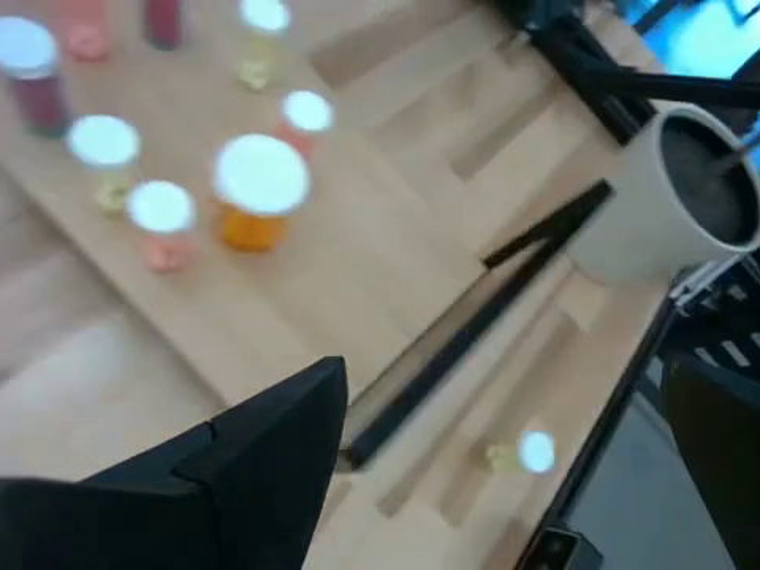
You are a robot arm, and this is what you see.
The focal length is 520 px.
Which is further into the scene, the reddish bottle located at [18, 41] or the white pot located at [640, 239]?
The white pot lies farther out.

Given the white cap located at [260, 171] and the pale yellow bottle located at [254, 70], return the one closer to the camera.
The white cap.

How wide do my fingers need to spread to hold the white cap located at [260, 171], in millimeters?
I'd estimate 45mm.

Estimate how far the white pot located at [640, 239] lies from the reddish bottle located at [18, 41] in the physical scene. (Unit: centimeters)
That's roughly 40.7cm.

